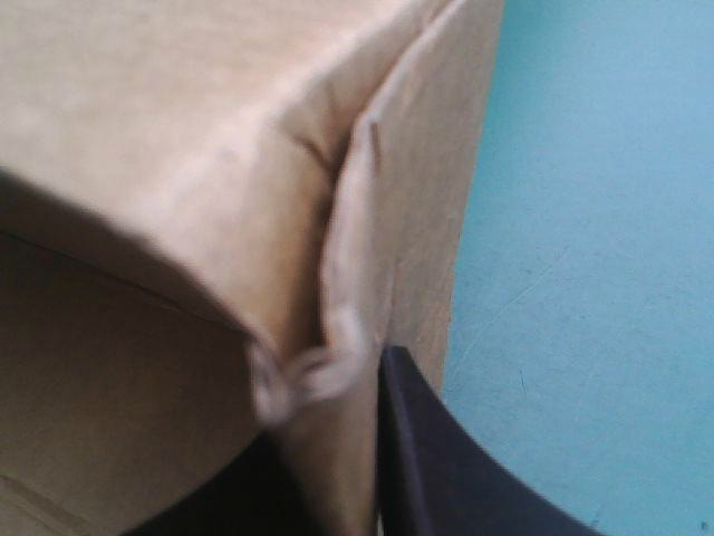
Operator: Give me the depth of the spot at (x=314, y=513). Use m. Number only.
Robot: 0.06
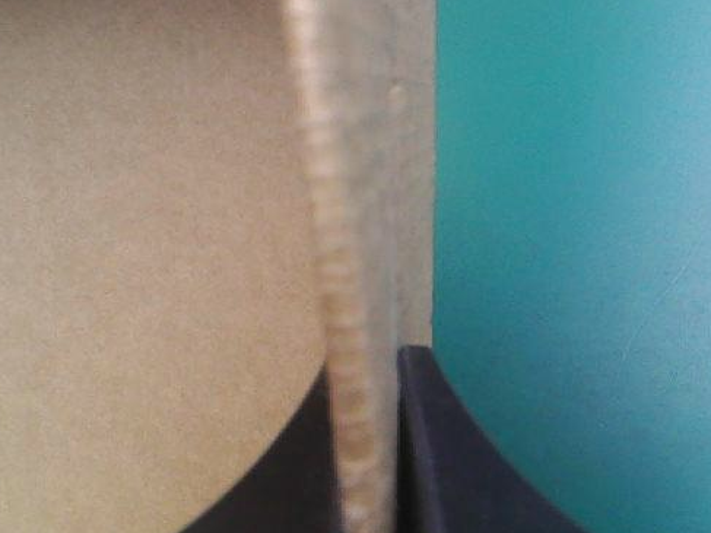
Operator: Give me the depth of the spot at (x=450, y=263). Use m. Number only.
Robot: 0.48
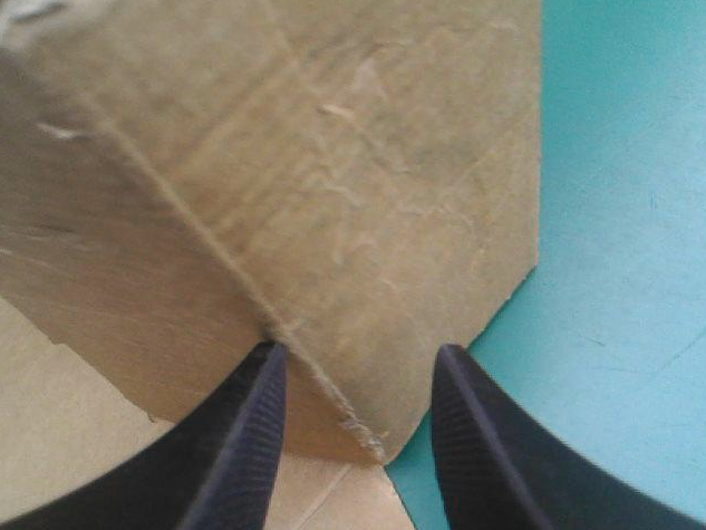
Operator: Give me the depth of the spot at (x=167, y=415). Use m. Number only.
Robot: 0.23
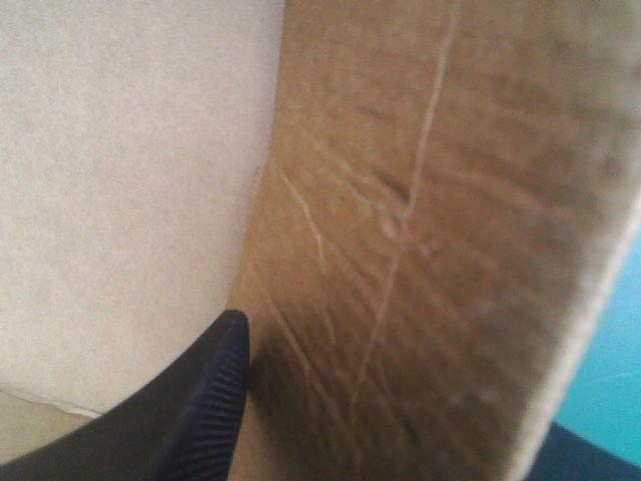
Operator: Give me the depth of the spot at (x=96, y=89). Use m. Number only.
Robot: 0.15
